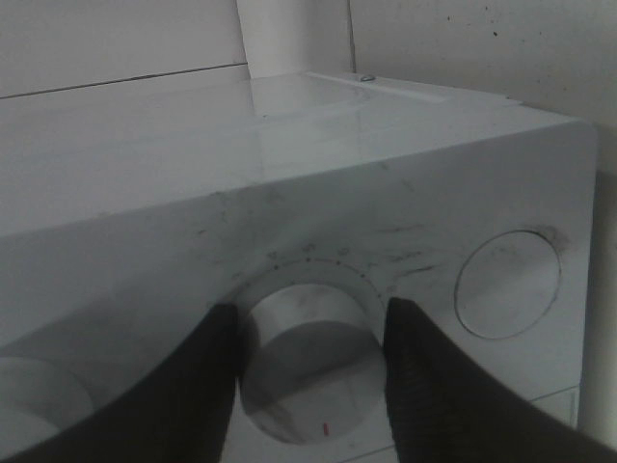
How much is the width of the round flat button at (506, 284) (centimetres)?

3.5 cm wide.

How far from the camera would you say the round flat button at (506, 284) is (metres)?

Somewhere near 0.144 m.

